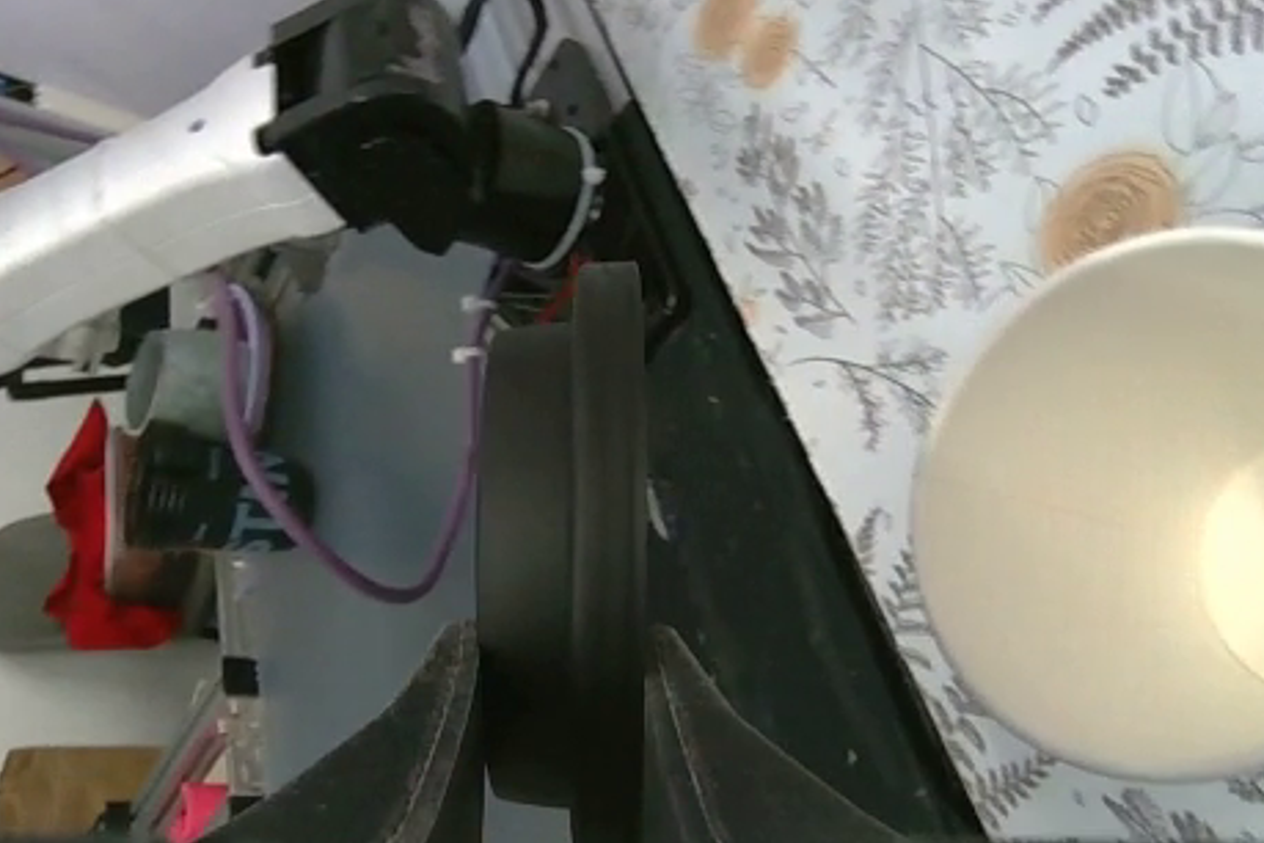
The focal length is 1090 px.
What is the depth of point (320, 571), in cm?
72.3
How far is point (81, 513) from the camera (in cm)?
223.4
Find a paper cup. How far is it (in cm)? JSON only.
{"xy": [1188, 480], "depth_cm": 23.6}
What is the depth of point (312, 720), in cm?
69.2
